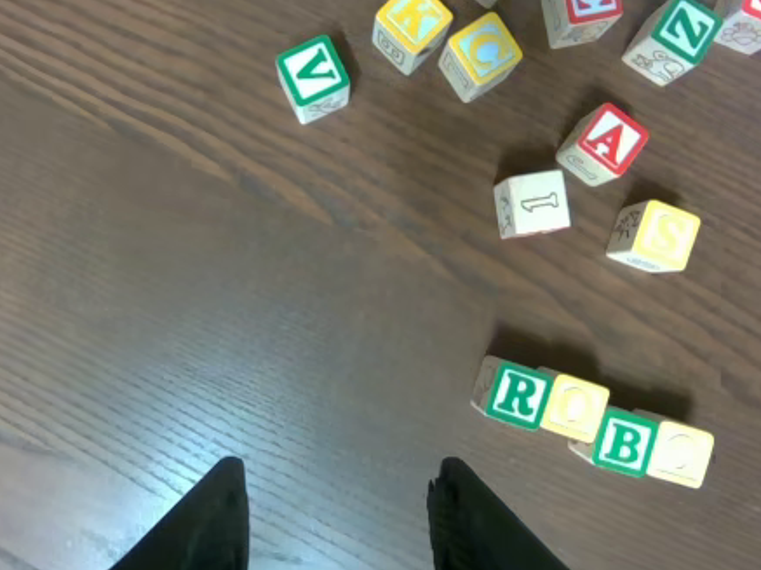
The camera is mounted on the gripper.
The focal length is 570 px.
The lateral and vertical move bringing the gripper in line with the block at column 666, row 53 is 175 mm right and 54 mm up.
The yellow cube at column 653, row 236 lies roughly 266 mm from the fingertips.
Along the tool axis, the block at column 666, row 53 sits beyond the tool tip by 251 mm.
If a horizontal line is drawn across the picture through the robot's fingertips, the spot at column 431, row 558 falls below it.
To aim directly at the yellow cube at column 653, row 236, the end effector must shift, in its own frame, down.
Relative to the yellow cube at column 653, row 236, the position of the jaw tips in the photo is lower.
